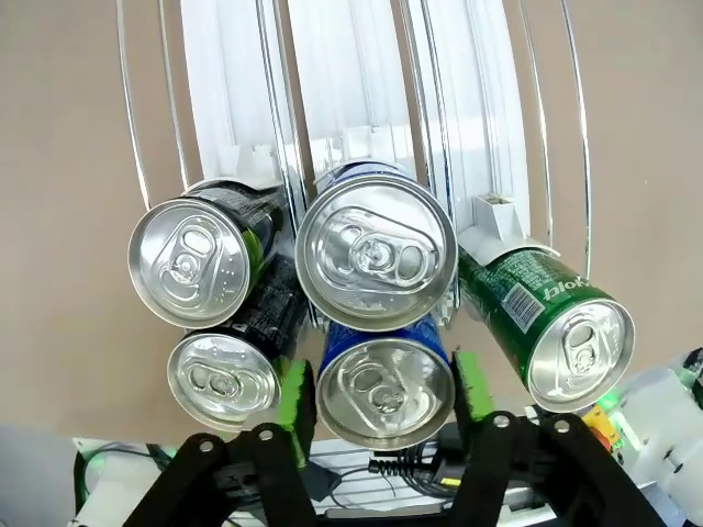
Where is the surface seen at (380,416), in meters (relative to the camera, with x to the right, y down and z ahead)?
(0.011, 0.055, 0.141)

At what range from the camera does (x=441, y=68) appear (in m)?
0.226

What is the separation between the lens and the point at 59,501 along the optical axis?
1725mm

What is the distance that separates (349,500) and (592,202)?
20.65 inches

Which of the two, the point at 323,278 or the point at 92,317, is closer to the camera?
the point at 323,278

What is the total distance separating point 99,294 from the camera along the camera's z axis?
28.5 centimetres

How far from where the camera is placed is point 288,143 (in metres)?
0.242

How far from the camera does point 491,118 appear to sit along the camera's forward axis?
0.771 ft

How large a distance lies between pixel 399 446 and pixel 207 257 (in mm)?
103

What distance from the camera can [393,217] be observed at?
12.2 centimetres

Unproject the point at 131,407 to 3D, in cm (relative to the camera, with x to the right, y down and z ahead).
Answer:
(-20.8, 13.2, 32.2)

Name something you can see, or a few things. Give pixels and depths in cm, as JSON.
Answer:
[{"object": "Pocari can", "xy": [385, 392], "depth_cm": 13.9}]

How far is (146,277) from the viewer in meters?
0.144

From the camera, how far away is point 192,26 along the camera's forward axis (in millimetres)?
216

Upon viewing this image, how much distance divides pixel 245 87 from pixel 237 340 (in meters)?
0.165

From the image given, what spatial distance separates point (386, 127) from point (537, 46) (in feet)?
0.408

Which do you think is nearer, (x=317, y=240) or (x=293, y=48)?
(x=317, y=240)

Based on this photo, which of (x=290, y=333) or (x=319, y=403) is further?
(x=290, y=333)
